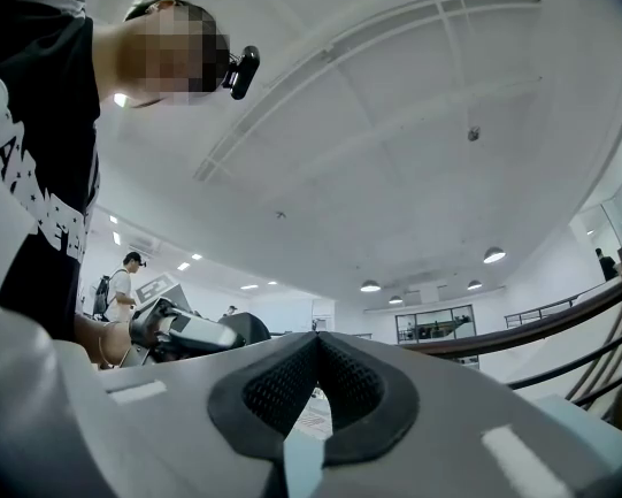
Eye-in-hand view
Estimate depth: the spot at (210, 160).
1) 156 cm 2) 64 cm 3) 100 cm 4) 243 cm
4)
Taking depth into account, what's the distance between the spot at (262, 228) and the spot at (330, 154)?
1) 381 cm 2) 214 cm 3) 120 cm
2)
What depth would a depth sensor at the camera report for the spot at (252, 181)?
1) 303 cm 2) 559 cm
1)
What's the additional depth of the spot at (177, 236) compared with the spot at (270, 112)?
1) 49 cm 2) 100 cm 3) 203 cm 4) 24 cm
2)
What's the depth to the spot at (330, 154)?
1) 505 cm 2) 1007 cm 3) 253 cm
3)
From this vantage point, how far off is the spot at (223, 121)?
1) 192 cm 2) 334 cm
1)
